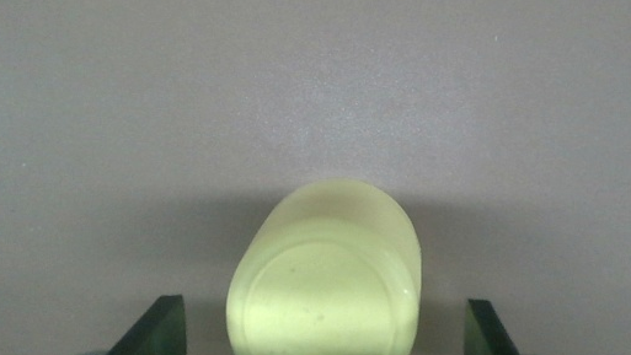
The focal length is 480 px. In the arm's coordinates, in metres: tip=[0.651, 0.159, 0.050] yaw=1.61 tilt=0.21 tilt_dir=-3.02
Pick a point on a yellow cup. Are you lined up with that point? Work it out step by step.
Yellow cup: at (324, 301)
Going straight down, the gripper lands at: (329, 311)
Offset right in the picture ≈ 0.000 m
Offset up in the picture ≈ 0.010 m
Picture right, in the arm's axes = (cos(yaw), sin(yaw)) = (cos(1.61), sin(1.61)) = (-0.039, 0.999)
Picture up, in the arm's axes = (-sin(yaw), cos(yaw)) = (-0.999, -0.039)
Move = offset right * picture right + offset up * picture up = 0.000 * (-0.039, 0.999) + 0.010 * (-0.999, -0.039) = (-0.010, 0.000) m
New position = tip + move = (0.651, 0.159) + (-0.010, 0.000) = (0.641, 0.159) m
Length of the move = sqrt((-0.010)^2 + 0.000^2) = 0.010 m
Lined up (within 0.02 m)? 0.010 < 0.02, so yes
